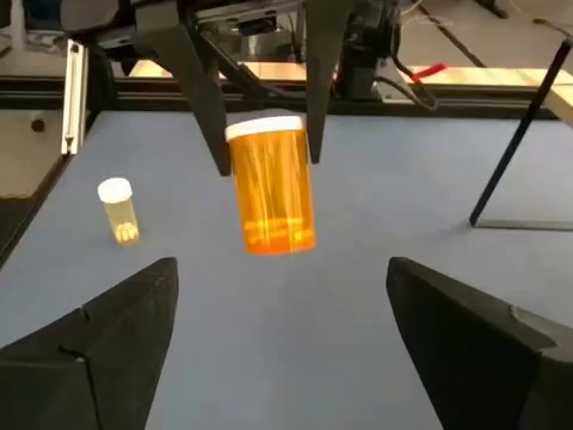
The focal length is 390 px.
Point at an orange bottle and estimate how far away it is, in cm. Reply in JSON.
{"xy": [273, 185], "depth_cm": 19.0}
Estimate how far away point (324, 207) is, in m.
0.41
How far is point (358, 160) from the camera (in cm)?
46.9
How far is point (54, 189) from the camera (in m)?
0.43
